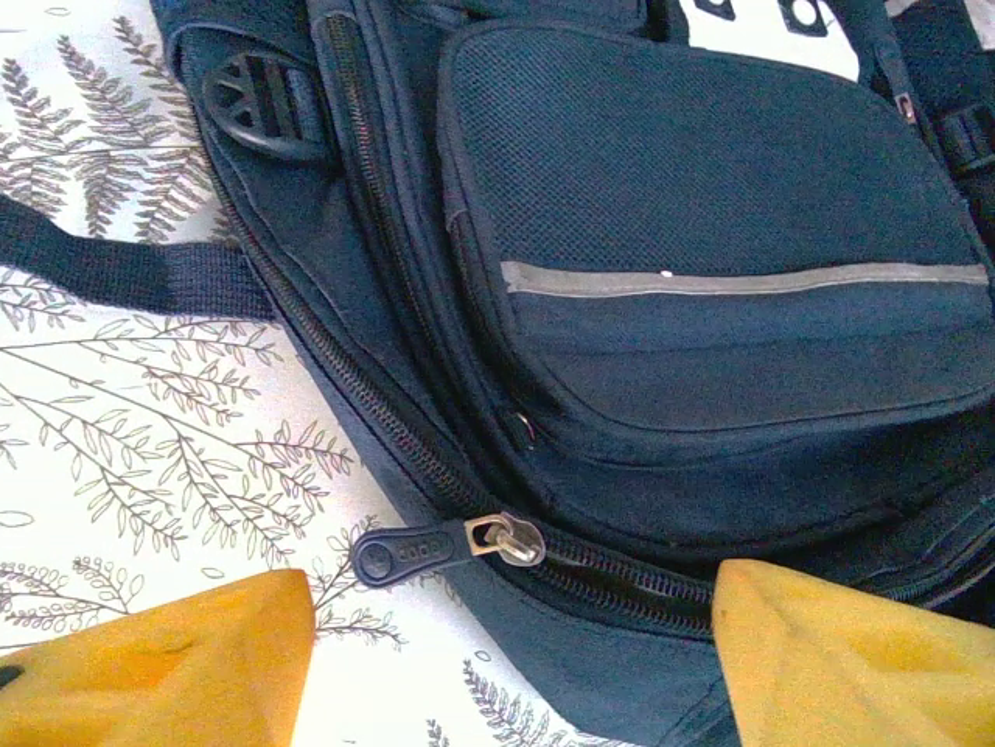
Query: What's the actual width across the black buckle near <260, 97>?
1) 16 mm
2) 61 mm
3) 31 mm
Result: 3
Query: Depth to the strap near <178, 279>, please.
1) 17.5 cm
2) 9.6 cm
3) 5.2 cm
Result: 1
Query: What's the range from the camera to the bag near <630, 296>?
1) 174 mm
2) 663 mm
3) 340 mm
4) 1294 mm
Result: 1
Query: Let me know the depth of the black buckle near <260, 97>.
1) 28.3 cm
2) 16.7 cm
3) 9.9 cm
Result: 2
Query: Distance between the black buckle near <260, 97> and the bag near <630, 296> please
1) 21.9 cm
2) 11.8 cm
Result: 2
